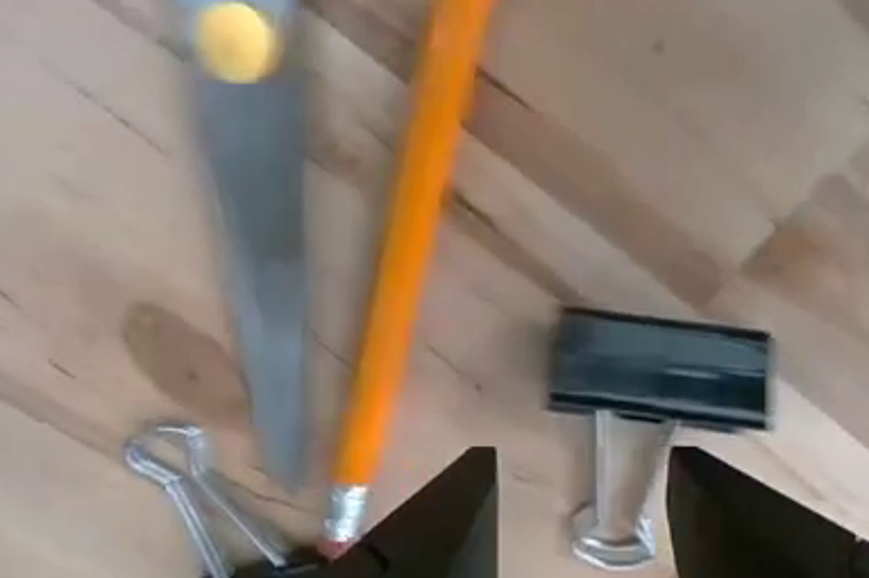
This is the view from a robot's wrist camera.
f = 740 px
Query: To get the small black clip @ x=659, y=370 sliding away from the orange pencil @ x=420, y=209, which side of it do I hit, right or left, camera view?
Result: Left.
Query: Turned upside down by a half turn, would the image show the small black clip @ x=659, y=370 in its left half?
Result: Yes.
